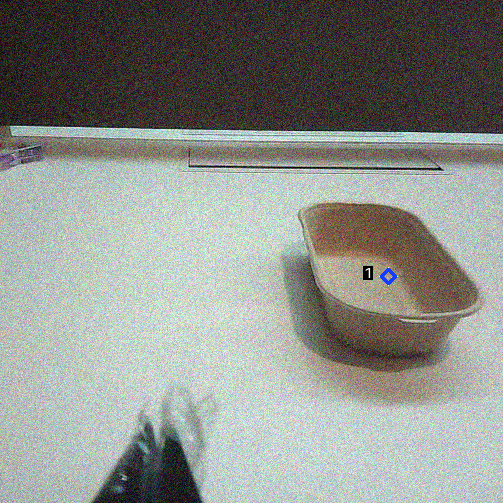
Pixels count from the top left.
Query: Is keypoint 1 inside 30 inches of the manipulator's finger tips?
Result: Yes.
